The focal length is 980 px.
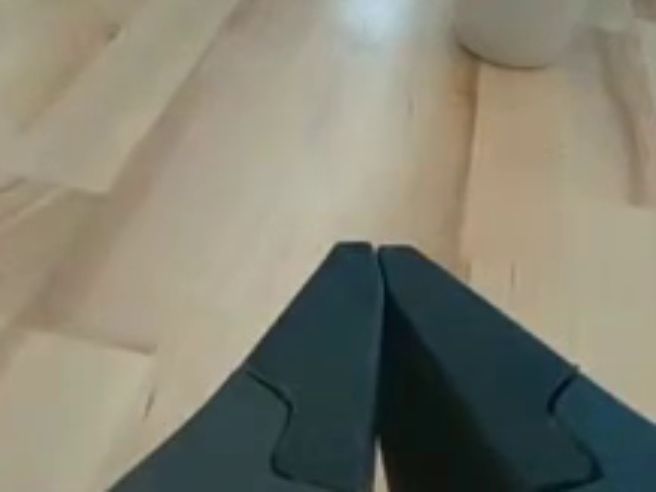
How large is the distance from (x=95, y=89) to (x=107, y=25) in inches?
2.69

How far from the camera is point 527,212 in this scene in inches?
16.18

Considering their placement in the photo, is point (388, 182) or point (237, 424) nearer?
point (237, 424)

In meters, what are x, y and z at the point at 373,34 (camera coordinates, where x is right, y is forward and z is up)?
(0.025, 0.533, 0.116)

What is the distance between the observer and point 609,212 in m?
0.421

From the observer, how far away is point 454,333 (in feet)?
0.274

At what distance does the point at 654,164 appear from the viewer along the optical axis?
0.461 metres

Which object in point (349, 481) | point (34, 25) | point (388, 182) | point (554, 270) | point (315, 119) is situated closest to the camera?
point (349, 481)

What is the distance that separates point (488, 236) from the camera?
15.45 inches

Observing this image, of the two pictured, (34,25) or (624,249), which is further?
(34,25)

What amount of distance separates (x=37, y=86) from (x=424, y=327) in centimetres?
38.9

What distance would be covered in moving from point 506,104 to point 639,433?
43.3 centimetres

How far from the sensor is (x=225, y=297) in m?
0.340

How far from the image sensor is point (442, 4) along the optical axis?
1.915 feet

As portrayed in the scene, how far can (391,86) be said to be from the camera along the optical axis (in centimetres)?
48.8

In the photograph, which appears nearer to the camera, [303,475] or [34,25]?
[303,475]

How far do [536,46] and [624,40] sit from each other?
0.307ft

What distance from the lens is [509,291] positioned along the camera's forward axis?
36.7 cm

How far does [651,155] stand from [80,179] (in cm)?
26.6

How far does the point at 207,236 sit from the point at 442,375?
0.294 meters

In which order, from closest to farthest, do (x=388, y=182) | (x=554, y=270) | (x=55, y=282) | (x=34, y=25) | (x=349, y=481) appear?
(x=349, y=481), (x=55, y=282), (x=554, y=270), (x=388, y=182), (x=34, y=25)

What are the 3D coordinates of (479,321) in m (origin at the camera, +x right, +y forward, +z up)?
(0.013, 0.086, -0.006)

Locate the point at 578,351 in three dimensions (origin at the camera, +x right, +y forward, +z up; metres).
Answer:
(0.086, 0.344, -0.036)
